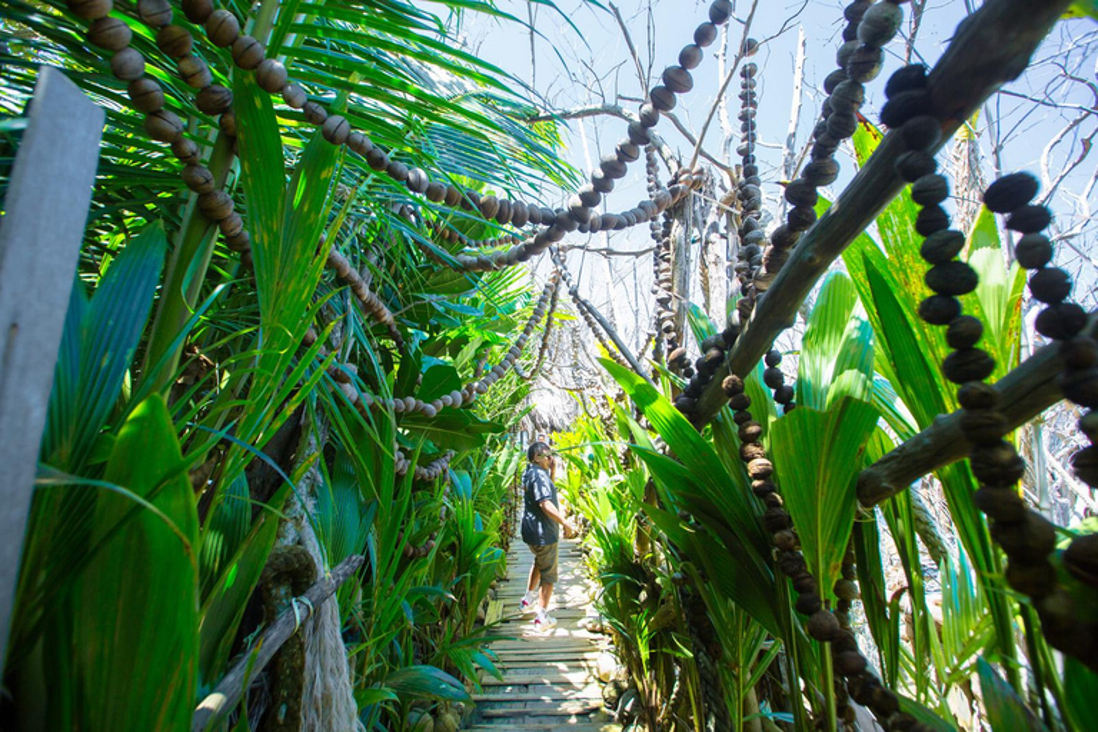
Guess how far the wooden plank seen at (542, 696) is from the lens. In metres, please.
4.684
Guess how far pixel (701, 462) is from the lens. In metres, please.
2.147
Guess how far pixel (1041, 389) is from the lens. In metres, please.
1.572
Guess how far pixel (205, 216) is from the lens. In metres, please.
1.876
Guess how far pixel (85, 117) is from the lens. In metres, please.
1.434
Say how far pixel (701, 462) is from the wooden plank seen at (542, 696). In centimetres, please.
336.7
